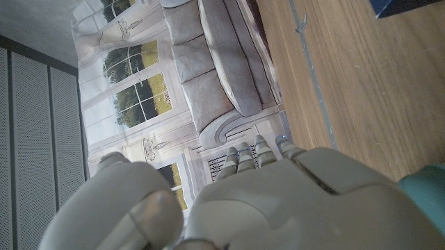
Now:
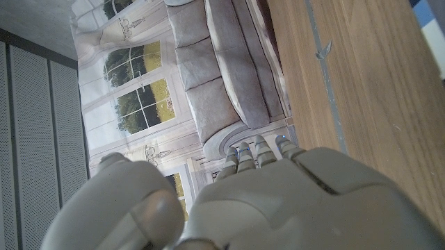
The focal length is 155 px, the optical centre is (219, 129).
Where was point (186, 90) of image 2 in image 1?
[182, 83]
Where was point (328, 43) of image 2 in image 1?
[304, 16]
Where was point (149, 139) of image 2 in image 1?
[146, 132]
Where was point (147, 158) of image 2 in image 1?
[144, 150]
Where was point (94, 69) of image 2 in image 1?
[93, 68]
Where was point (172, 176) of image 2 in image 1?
[170, 166]
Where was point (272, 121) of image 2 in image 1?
[265, 108]
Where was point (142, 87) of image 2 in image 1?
[140, 82]
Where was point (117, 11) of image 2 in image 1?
[116, 14]
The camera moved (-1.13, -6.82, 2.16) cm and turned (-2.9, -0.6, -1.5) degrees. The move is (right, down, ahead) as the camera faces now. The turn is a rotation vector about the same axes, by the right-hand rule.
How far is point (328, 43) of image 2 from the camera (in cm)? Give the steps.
Same point in image 1: (304, 16)
Lens distortion: small, but non-square pixels can throw off triangulation
Depth ≈ 23.3 cm
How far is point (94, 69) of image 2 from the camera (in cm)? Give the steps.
Same point in image 1: (93, 68)
Lens distortion: small, but non-square pixels can throw off triangulation
Depth ≈ 70.8 cm
